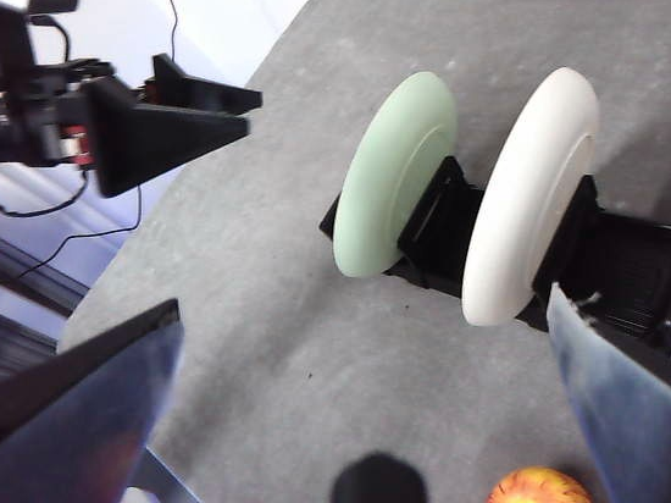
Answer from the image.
(1) Would pulling the apple to the left bring it closer to the centre of the photo?
Solution: yes
(2) After mirroring the image top-to-bottom, is the apple on the left or right side?
Solution: right
